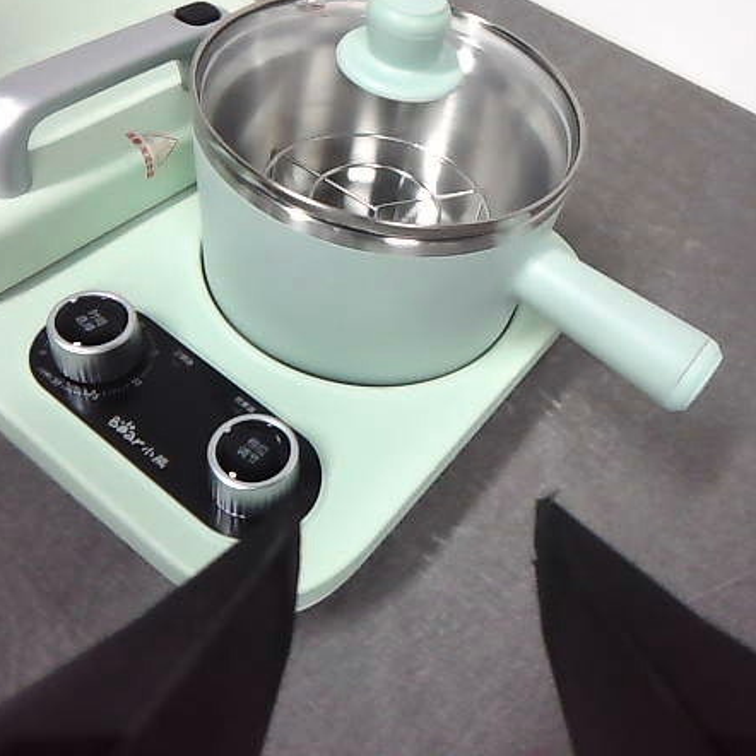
How far ahead along the tool axis is the mint knob at (390, 33) from the TCP? In meters, please. A rough figure will do.
Answer: 0.20
wrist view, fingers at the chrome handle at (45, 108), up or down?
Answer: up
Horizontal and vertical move so the jaws point at the mint knob at (390, 33)? In meters, please. A rough figure will do. Count right and down as positive.
Answer: -0.01, -0.08
Measure the gap from the fingertips to the small steamer at (366, 286). In meters, please. A rough figure will do.
Answer: 0.17
What is the lateral distance, with direction, from the gripper tips to the chrome handle at (45, 108)? In meters, please. A rough figure will do. Use signs: + is right.
Answer: -0.15
Along the approach direction, how far is the chrome handle at (45, 108) past the fingertips? In meters, please. A rough figure will do.
Answer: 0.22
